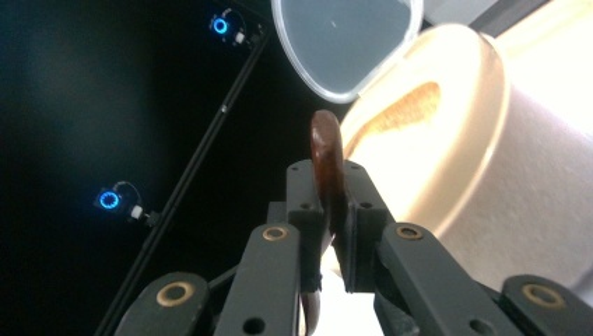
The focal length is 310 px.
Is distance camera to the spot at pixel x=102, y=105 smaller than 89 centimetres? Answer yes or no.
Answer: No
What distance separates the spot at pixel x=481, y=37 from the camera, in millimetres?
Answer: 178 millimetres.
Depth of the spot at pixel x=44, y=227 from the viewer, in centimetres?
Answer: 100.4 centimetres.
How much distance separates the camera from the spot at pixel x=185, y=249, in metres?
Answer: The camera is 1.130 metres from the spot at pixel x=185, y=249.
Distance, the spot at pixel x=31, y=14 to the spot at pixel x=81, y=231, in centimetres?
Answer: I'd say 81.0 centimetres.
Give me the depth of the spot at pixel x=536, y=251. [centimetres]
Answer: Estimated at 17.3 centimetres.
